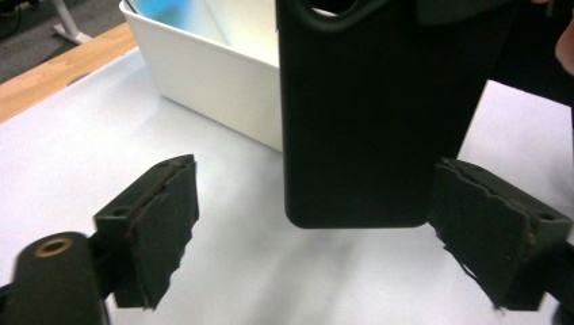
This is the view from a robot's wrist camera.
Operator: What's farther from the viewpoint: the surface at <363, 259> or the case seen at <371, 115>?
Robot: surface at <363, 259>
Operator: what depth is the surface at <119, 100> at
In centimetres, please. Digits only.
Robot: 31.1
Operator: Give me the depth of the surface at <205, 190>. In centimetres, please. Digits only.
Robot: 24.8
